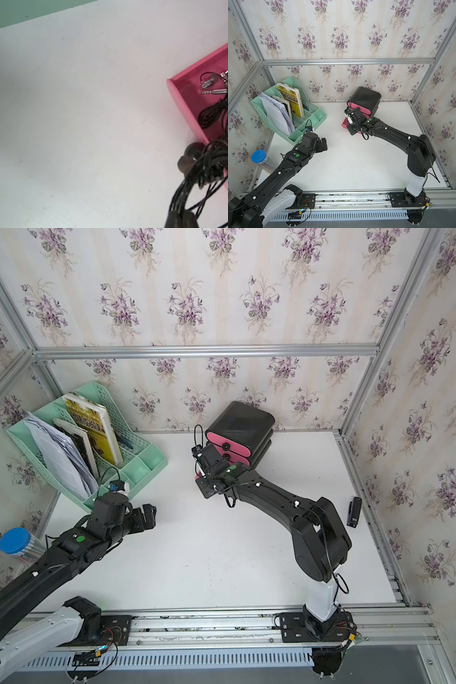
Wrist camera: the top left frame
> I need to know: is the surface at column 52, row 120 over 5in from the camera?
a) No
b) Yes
b
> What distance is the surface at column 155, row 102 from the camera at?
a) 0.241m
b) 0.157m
a
